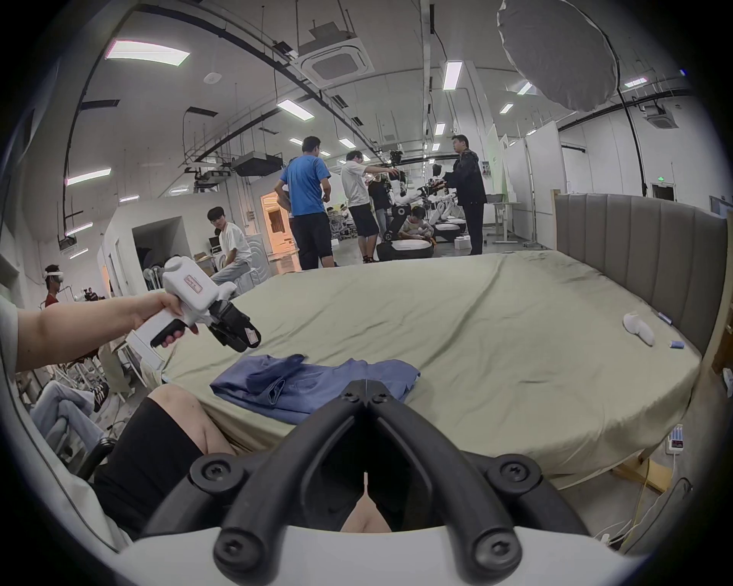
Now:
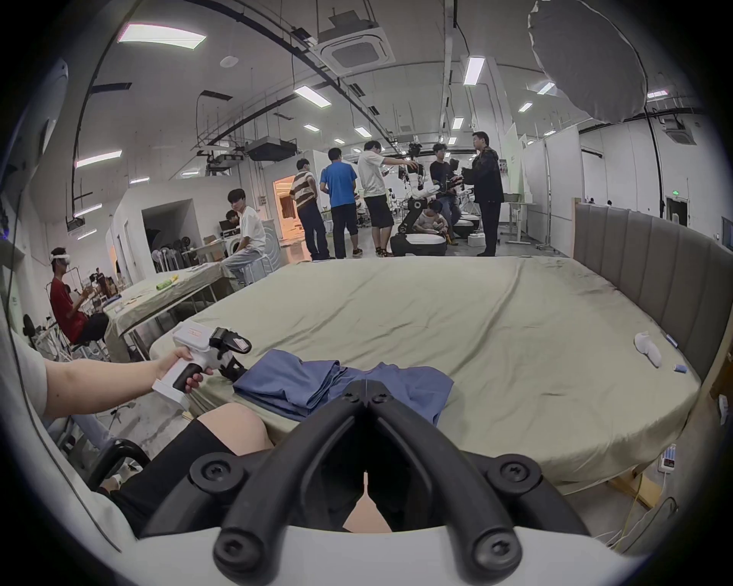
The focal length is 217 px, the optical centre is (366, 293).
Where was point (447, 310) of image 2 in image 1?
[423, 307]
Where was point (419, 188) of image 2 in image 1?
[402, 194]
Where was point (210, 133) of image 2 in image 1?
[197, 149]
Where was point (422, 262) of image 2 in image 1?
[402, 265]
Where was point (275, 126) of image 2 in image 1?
[260, 141]
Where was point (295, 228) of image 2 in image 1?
[285, 242]
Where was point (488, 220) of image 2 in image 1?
[472, 222]
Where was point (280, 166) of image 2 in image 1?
[267, 181]
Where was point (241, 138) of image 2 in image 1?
[228, 154]
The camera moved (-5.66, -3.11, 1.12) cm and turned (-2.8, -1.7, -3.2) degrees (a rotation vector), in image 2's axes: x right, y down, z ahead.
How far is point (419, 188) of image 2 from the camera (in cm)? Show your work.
In image 1: (402, 194)
Lens distortion: too large to triangulate
Depth by eye ≈ 231.4 cm
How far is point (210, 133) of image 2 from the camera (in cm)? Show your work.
In image 1: (197, 149)
Lens distortion: too large to triangulate
Depth by eye ≈ 453.0 cm
